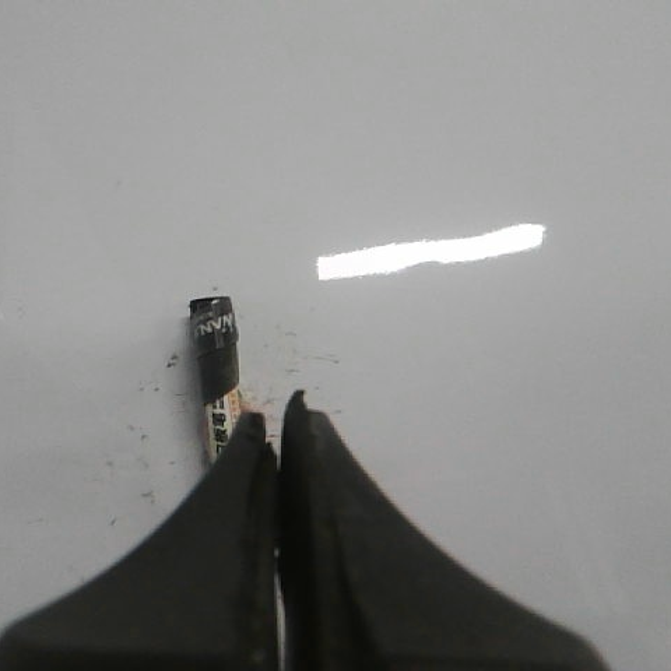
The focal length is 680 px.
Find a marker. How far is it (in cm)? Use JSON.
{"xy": [211, 318], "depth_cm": 30.7}
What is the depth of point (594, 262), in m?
0.337
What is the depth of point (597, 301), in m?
0.338
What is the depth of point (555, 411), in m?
0.339
